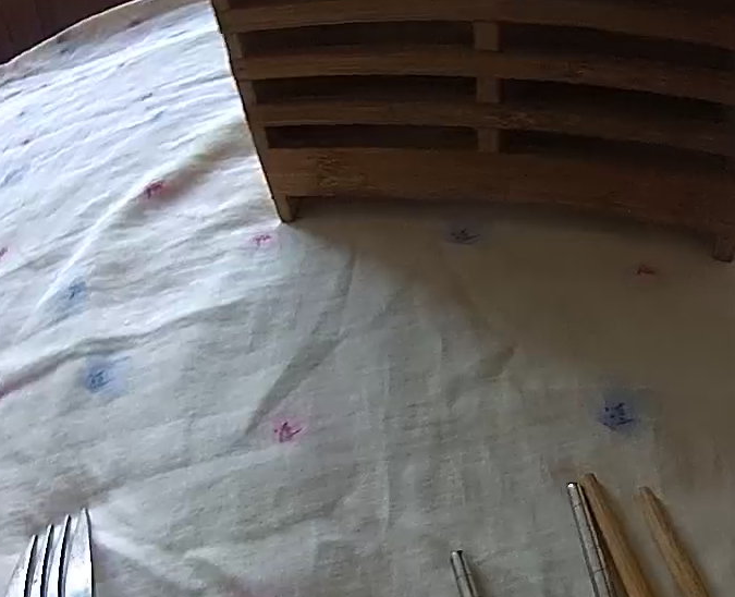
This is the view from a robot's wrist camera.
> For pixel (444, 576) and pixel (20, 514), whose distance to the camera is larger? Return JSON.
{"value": "pixel (20, 514)"}
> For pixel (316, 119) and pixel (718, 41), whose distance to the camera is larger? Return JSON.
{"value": "pixel (316, 119)"}
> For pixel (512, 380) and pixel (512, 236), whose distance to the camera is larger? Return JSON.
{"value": "pixel (512, 236)"}
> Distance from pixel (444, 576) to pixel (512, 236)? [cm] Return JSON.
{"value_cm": 10.1}
